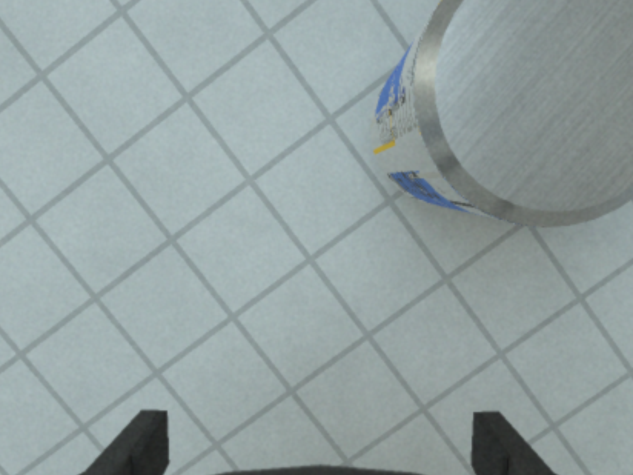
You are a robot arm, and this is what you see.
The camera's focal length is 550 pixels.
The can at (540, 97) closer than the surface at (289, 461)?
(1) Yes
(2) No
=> 1
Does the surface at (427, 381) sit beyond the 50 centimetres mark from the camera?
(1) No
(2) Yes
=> 1
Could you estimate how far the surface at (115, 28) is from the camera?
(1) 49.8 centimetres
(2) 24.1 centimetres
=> 2
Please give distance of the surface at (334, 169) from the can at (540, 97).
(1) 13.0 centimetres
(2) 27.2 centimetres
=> 1
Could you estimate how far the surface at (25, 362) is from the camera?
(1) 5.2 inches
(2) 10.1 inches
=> 2
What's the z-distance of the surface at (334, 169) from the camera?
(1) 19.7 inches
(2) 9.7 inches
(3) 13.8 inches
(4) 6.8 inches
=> 2
